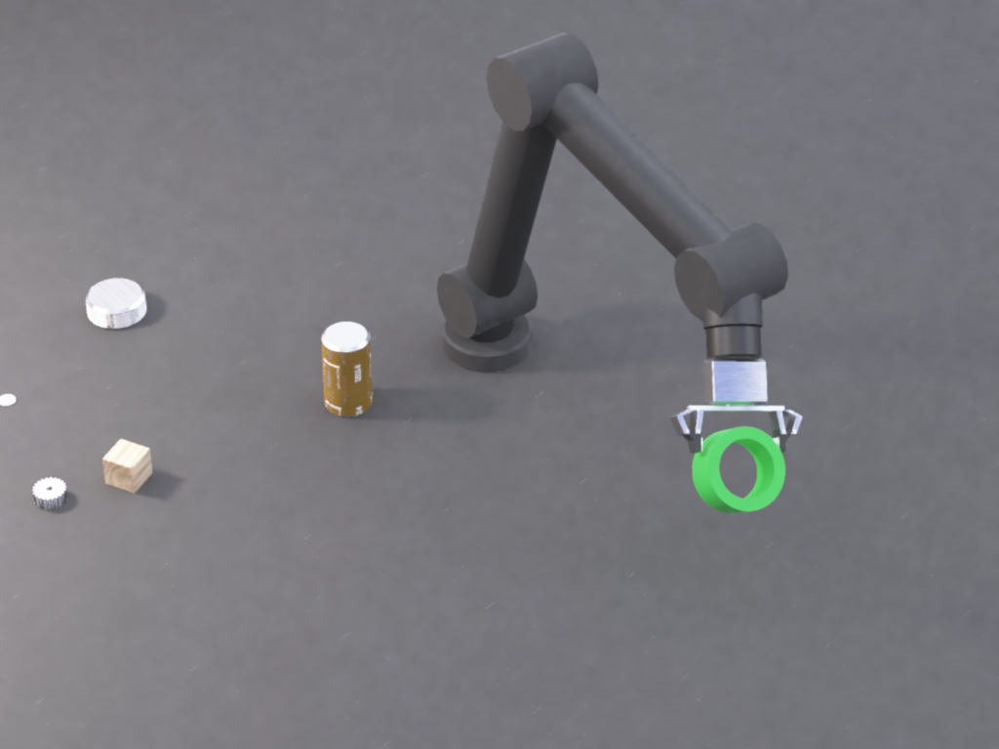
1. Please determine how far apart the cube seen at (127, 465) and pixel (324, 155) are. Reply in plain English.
The direct distance between the cube seen at (127, 465) and pixel (324, 155) works out to 84 cm.
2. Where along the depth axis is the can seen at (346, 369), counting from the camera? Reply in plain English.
The photo places the can seen at (346, 369) at a depth of 333 cm.
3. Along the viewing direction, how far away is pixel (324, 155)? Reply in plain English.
Pixel (324, 155) is at a depth of 389 cm.
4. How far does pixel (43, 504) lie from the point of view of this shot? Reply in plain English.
The camera's distance to pixel (43, 504) comes out to 323 cm.
